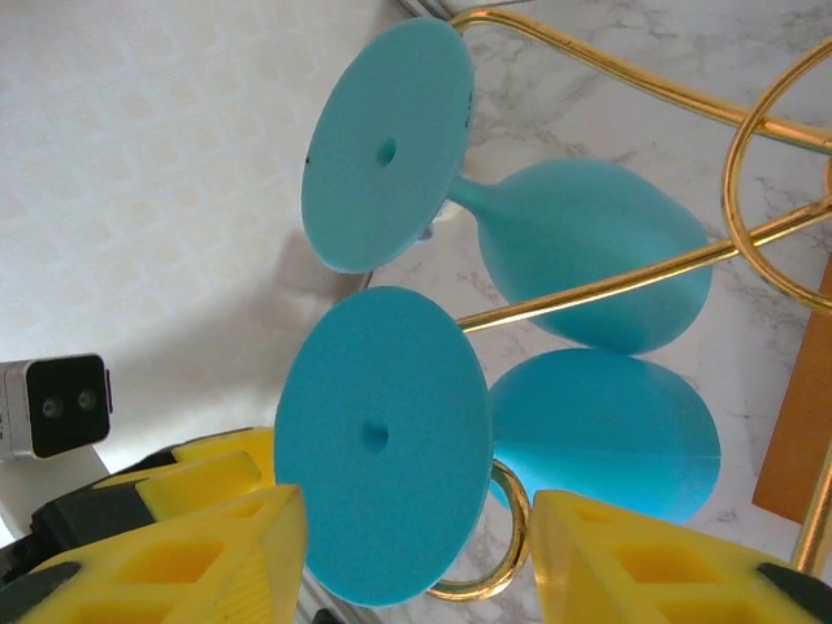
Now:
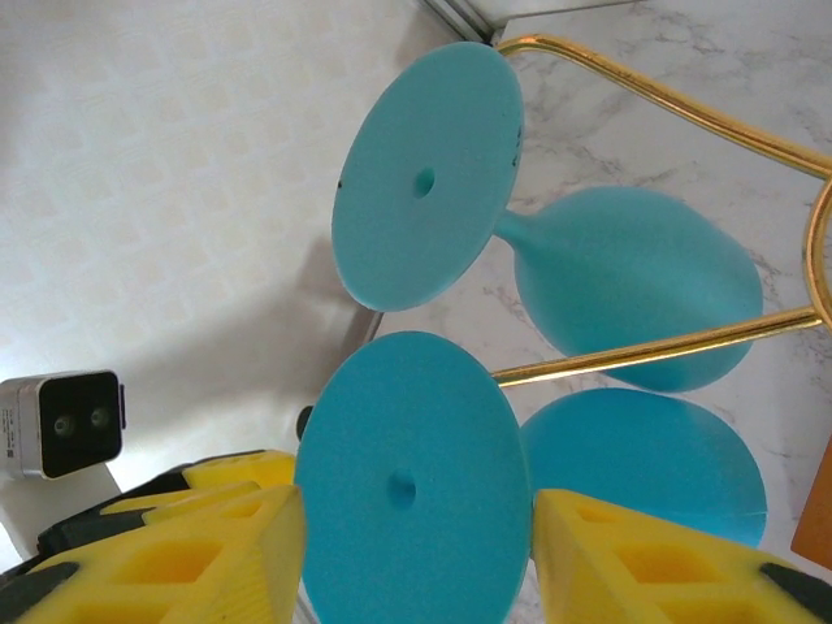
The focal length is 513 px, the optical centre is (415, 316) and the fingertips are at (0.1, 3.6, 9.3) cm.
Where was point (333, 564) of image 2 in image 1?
[314, 509]
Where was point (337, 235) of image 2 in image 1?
[307, 210]
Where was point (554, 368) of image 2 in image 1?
[513, 312]
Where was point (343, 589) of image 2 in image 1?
[324, 531]
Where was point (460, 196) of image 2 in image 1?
[419, 161]
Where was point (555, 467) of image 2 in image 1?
[521, 421]
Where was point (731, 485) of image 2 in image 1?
[683, 431]
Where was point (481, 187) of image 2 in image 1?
[436, 151]
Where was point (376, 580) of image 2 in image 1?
[354, 521]
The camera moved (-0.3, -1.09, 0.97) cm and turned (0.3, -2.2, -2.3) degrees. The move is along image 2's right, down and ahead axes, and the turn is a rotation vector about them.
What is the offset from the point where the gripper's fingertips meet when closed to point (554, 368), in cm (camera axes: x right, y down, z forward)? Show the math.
Same point in image 1: (513, 312)
Lens distortion: small
Without the rotation = (513, 312) rotated by (-0.3, 2.2, 2.3) degrees = (534, 319)
Disparity in y = 319 - 368 = -49 px
Pixels from centre = 319 - 316 = 3 px
Depth = (focal length * move down - pixels from centre * move ahead) / disparity = (513 * (-1.09) - 3 * 0.97) / (-49) = (-559.17 - 2.91) / (-49) = -562.08 / (-49) = 11.5 cm
Right of the camera = (x - centre x) * depth / focal length = (554 - 415) * 11.5 / 513 = 3.1 cm
Down from the camera = (y - centre y) * depth / focal length = (368 - 316) * 11.5 / 513 = 1.2 cm
From the fingertips = (right, down, depth) - fingertips = (3.1, 1.2, 11.5) - (0.1, 3.6, 9.3) = (3.0, -2.4, 2.2) cm
Between the fingers? no
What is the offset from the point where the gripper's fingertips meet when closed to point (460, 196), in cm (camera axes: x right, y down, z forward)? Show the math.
Same point in image 1: (419, 161)
Lens distortion: small
Without the rotation = (419, 161) rotated by (-0.3, 2.2, 2.3) degrees = (445, 164)
Disparity in y = 164 - 196 = -32 px
Pixels from centre = 164 - 316 = -152 px
Depth = (focal length * move down - pixels from centre * move ahead) / disparity = (513 * (-1.09) - (-152) * 0.97) / (-32) = (-559.17 - (-147.44)) / (-32) = -411.73 / (-32) = 12.9 cm
Right of the camera = (x - centre x) * depth / focal length = (460 - 415) * 12.9 / 513 = 1.1 cm
Down from the camera = (y - centre y) * depth / focal length = (196 - 316) * 12.9 / 513 = -3.0 cm
From the fingertips = (right, down, depth) - fingertips = (1.1, -3.0, 12.9) - (0.1, 3.6, 9.3) = (1.0, -6.6, 3.6) cm
Between the fingers? no
